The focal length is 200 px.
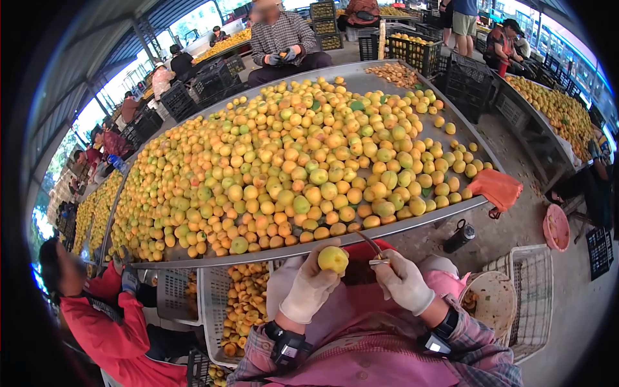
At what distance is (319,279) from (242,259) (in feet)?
1.046

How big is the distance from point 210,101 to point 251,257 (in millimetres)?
1840

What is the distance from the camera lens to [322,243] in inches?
13.23

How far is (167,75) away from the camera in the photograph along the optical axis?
2243mm

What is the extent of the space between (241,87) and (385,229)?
6.505 ft

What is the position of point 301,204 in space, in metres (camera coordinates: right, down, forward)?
(-0.064, 0.026, 0.533)

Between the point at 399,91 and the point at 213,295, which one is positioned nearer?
the point at 213,295

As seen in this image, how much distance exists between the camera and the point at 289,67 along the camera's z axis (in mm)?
1294

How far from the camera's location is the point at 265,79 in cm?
116.8

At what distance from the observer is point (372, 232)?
0.482 metres

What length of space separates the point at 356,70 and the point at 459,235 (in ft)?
3.490

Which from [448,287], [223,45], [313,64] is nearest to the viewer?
[448,287]

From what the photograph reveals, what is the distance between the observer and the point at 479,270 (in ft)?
2.316

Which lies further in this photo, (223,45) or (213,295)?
(223,45)

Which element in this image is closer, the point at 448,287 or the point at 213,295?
the point at 448,287

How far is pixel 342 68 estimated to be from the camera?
103.9cm

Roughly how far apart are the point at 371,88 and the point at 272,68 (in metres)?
0.869

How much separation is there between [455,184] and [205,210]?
83.7cm

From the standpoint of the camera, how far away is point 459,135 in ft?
2.270

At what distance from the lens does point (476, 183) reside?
505 mm

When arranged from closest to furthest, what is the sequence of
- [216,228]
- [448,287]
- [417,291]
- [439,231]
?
[417,291] → [448,287] → [216,228] → [439,231]

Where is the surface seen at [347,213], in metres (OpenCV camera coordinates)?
(0.059, 0.049, 0.538)

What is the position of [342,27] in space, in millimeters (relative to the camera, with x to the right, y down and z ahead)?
(283, -2822, 2430)
